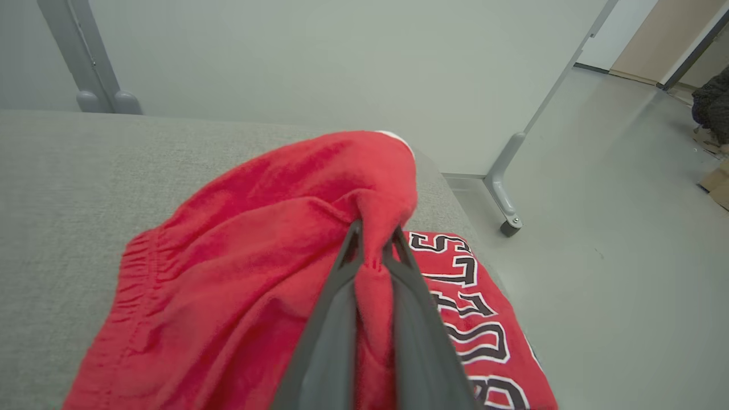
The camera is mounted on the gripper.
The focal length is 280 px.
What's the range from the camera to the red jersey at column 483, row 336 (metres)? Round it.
0.18 metres

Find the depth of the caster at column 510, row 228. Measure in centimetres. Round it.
94 centimetres

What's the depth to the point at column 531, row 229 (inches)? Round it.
41 inches

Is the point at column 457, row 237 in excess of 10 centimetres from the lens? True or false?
True

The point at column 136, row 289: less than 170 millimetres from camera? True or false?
True

